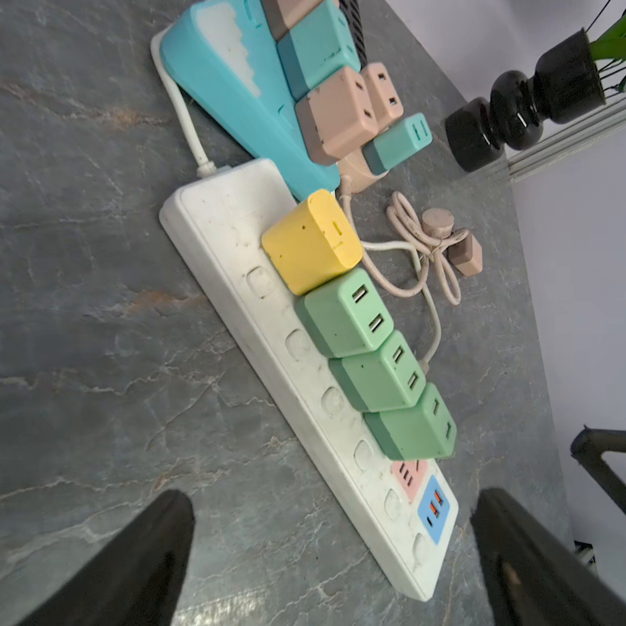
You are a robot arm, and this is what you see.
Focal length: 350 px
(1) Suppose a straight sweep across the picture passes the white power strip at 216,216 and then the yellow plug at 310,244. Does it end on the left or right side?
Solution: right
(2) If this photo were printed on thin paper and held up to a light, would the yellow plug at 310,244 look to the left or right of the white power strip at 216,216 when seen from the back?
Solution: left
